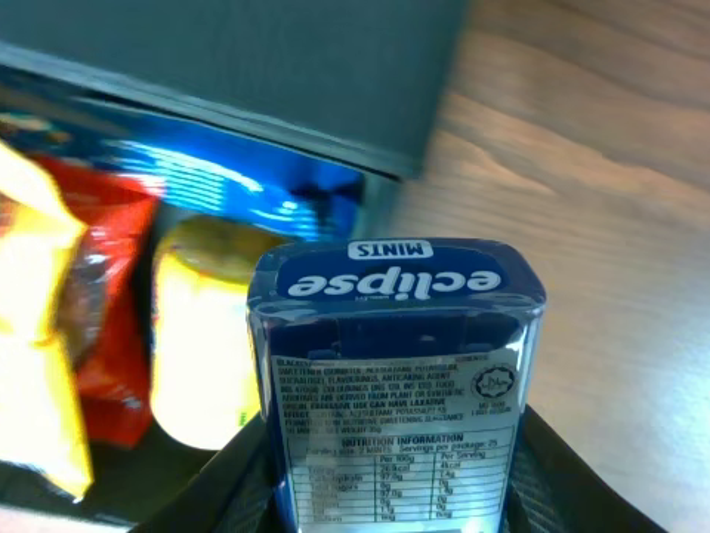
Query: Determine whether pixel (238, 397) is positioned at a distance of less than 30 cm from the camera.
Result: Yes
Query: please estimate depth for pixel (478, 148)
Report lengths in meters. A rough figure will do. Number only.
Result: 0.19
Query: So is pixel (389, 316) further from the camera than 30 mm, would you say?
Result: Yes
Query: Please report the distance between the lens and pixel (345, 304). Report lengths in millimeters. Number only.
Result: 65
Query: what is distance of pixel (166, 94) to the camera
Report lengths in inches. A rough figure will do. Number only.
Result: 4
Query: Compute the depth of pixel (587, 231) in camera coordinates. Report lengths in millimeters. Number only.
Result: 203
